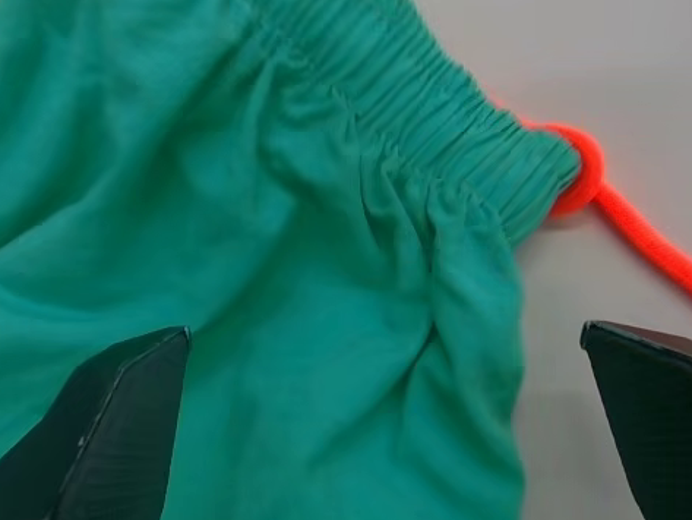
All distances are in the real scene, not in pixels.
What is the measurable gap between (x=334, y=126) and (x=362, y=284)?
3.3cm

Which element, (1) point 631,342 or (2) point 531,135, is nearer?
(1) point 631,342

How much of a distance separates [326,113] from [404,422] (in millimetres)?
62

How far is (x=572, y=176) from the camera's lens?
12.4 centimetres

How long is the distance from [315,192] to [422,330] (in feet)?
0.116

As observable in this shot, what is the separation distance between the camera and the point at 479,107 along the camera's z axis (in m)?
0.125

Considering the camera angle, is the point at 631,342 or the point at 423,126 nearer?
the point at 631,342

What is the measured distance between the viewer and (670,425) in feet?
0.247

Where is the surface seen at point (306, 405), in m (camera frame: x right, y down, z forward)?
(-0.008, 0.029, 0.113)

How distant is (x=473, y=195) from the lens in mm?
120

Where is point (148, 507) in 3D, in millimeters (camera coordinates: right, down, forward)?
(-27, 33, 75)

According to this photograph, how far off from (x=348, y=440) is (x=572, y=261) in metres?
0.059

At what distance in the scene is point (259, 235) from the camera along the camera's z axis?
0.401 ft

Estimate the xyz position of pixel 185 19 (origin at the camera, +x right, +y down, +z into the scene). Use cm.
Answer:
(-3.1, -4.6, 11.2)

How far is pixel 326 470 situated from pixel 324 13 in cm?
8.9

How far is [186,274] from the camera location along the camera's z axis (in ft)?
0.412

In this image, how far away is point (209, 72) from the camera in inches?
4.46

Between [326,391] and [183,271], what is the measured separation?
0.041m

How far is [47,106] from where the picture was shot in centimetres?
12.5

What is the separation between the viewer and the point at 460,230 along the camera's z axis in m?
0.117
